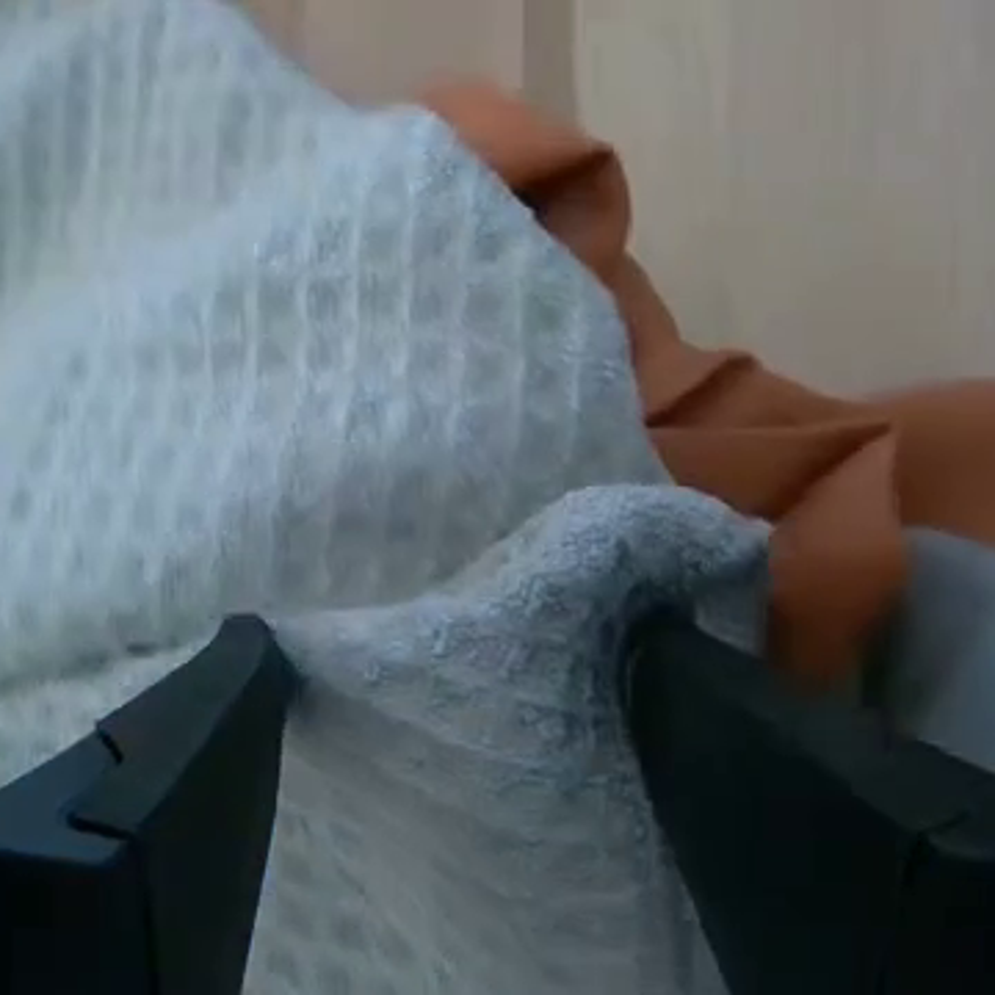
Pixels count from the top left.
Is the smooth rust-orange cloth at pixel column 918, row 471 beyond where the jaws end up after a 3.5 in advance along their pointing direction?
Nope.
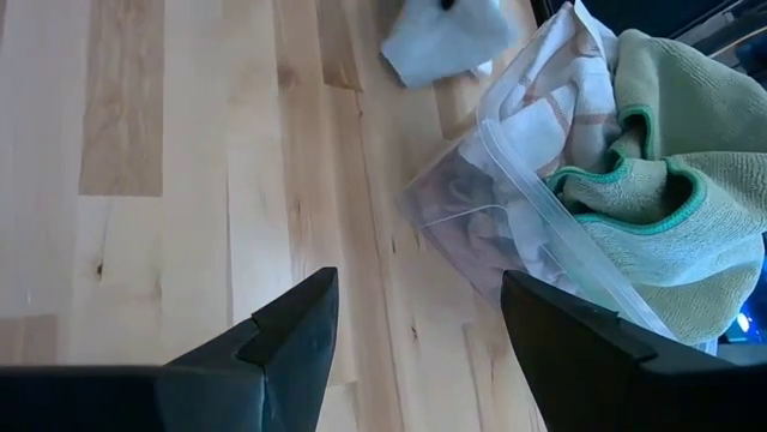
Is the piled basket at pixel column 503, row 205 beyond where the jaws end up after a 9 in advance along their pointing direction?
Nope.
